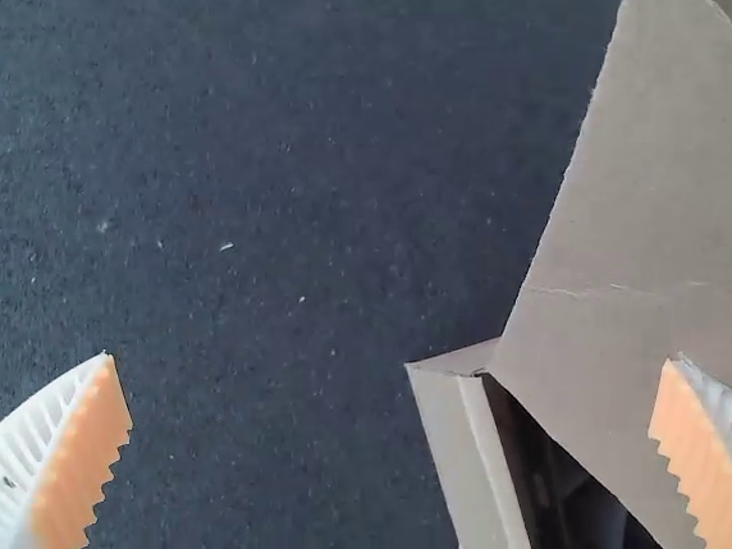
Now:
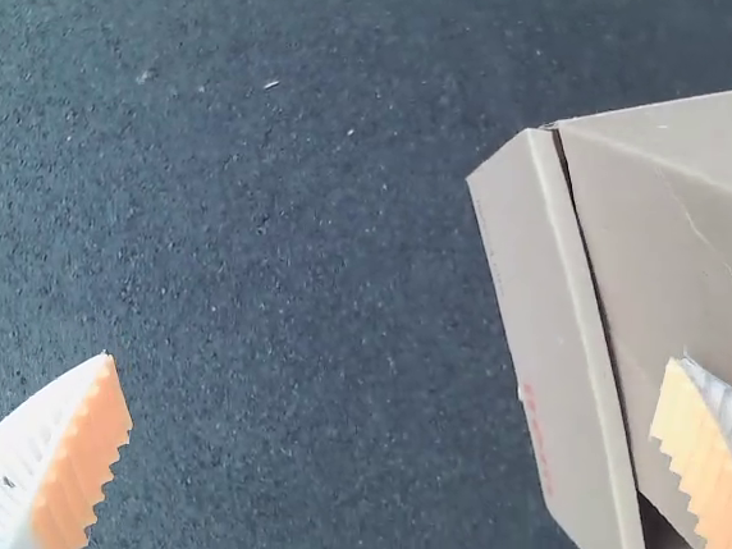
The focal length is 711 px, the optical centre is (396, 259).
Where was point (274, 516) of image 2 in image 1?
out of view
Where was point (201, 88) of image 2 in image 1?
[159, 244]
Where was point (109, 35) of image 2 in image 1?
[70, 176]
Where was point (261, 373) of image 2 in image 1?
[216, 514]
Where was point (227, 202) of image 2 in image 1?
[183, 359]
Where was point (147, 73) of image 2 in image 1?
[107, 223]
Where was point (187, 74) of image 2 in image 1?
[146, 227]
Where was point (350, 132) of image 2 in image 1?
[301, 298]
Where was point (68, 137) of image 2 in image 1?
[32, 278]
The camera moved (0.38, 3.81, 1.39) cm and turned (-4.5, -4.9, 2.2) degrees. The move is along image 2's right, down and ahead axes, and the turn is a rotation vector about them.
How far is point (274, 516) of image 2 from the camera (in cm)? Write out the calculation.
Match in image 1: out of view, so can't triangulate
Depth by eye ~ 23.3 cm
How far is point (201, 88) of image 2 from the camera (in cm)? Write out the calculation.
Match in image 1: (159, 244)
Lens distortion: too large to triangulate
Depth by eye ~ 23.5 cm
